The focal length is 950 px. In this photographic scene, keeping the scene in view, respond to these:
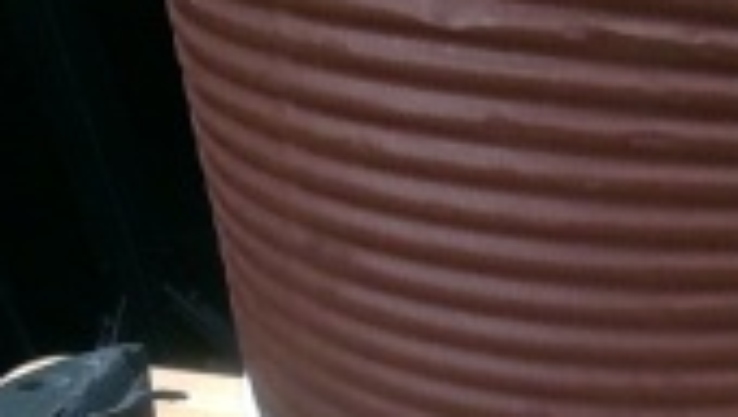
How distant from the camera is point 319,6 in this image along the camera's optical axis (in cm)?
8.2

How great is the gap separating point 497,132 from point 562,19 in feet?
0.04

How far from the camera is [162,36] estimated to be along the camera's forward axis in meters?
1.38

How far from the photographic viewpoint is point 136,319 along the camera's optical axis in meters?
1.56

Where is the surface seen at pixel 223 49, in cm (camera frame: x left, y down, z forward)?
(1.2, -1.4, 9.1)

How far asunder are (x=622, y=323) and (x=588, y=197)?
0.01m

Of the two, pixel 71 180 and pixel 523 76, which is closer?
pixel 523 76

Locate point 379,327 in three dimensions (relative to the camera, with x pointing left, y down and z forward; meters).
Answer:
(-0.001, 0.011, 0.090)

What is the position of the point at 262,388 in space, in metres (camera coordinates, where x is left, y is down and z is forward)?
(0.012, 0.020, 0.108)

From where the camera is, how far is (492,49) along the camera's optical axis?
0.08m

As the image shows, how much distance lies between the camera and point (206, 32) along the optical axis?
0.09 meters

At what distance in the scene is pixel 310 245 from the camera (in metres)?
0.09

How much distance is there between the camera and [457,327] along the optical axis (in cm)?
8.7

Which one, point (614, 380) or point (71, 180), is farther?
point (71, 180)

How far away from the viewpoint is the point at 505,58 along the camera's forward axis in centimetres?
7.8

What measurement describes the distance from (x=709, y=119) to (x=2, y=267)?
1.41 metres

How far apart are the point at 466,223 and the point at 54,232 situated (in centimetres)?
144.9

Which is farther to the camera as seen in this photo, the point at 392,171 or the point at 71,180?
the point at 71,180

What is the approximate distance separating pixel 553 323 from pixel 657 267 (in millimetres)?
11

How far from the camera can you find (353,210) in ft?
0.29
